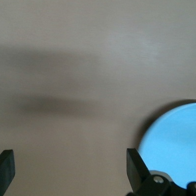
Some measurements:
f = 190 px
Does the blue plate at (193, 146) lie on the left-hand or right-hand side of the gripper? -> Right
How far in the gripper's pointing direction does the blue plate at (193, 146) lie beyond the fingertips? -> About 15.5 cm
